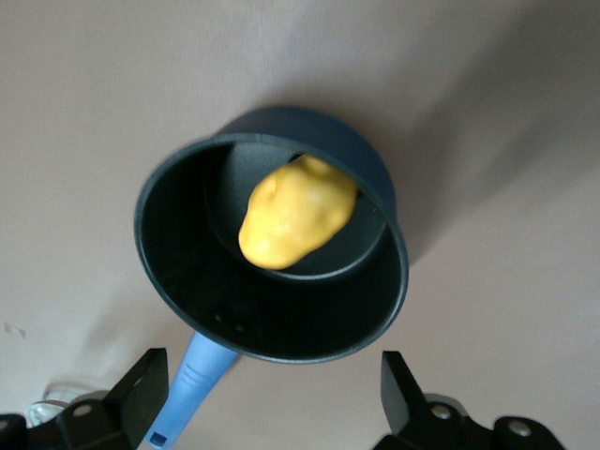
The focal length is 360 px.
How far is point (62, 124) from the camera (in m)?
0.30
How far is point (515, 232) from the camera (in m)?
0.26
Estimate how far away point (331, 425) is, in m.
0.44
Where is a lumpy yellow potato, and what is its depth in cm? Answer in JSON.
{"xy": [303, 202], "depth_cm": 22.3}
